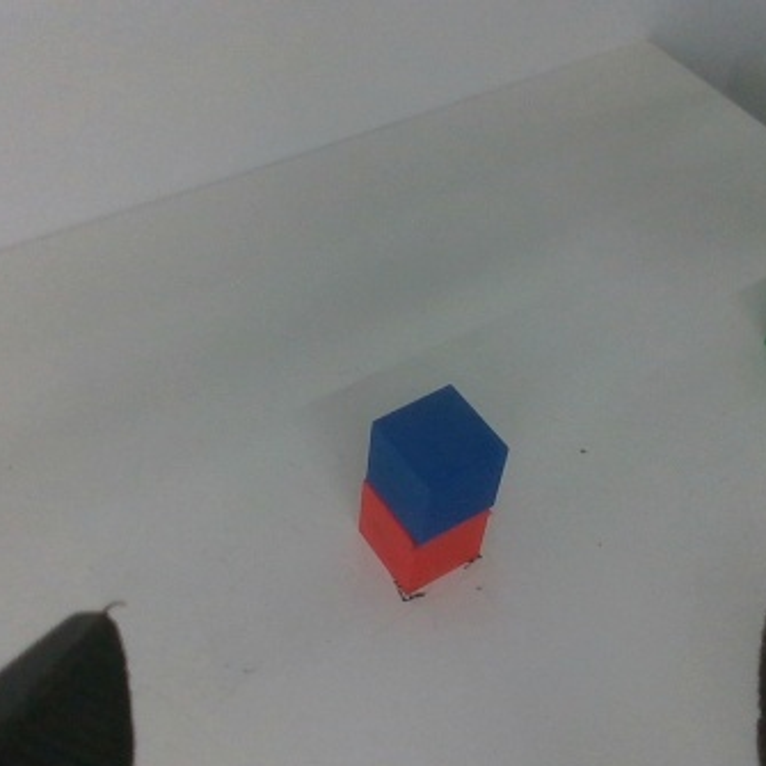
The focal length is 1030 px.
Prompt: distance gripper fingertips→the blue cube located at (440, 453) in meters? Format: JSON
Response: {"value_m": 0.382}

